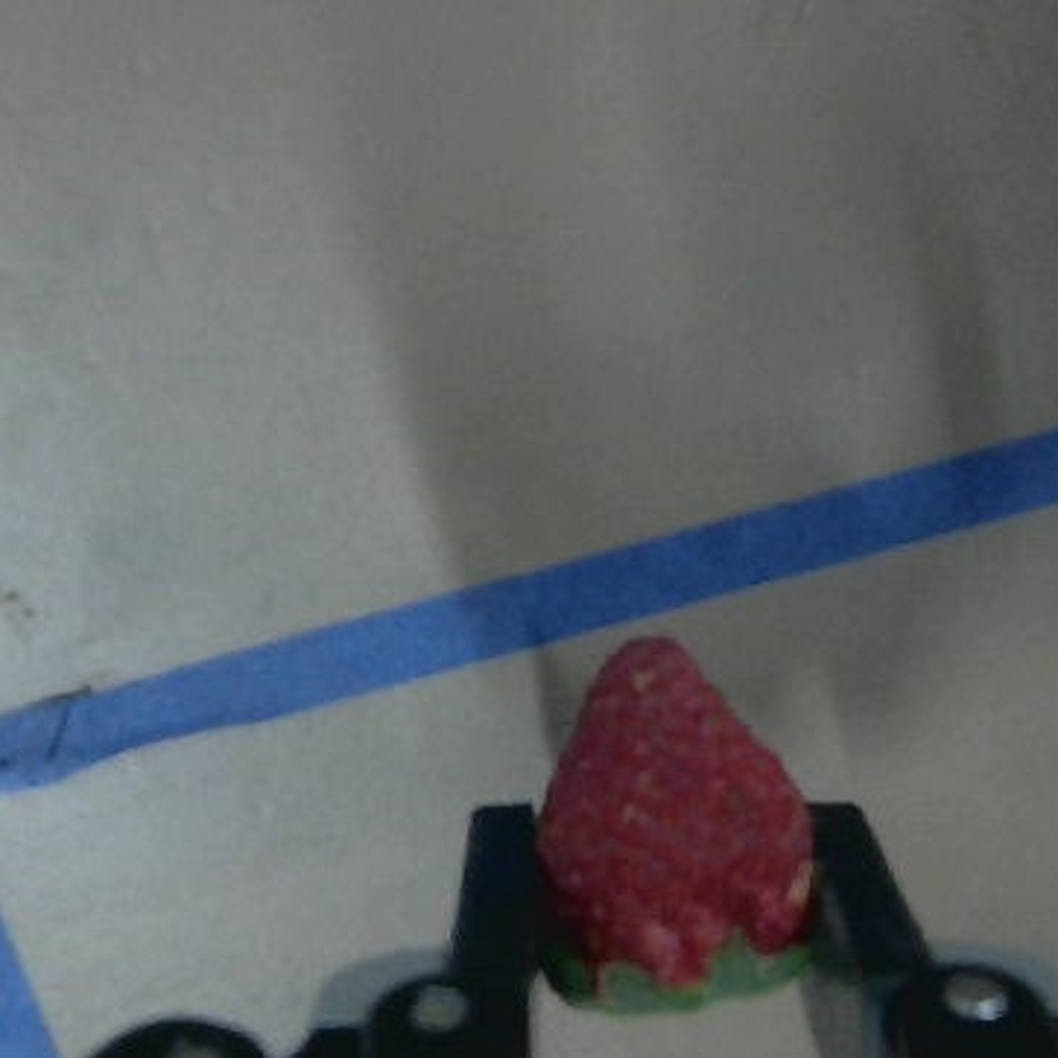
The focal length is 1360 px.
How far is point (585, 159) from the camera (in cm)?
15.3
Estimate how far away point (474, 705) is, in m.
0.17
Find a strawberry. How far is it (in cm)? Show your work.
Position in the image: (670, 822)
Endpoints: (675, 644), (675, 1006)
Apparent size = 1006 − 644 = 362 px
Actual size ≈ 3.7 cm
Depth = focal length × actual size / apparent size = 1360 × 3.7 / 362 = 13.9 cm
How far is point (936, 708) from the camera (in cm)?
17.9
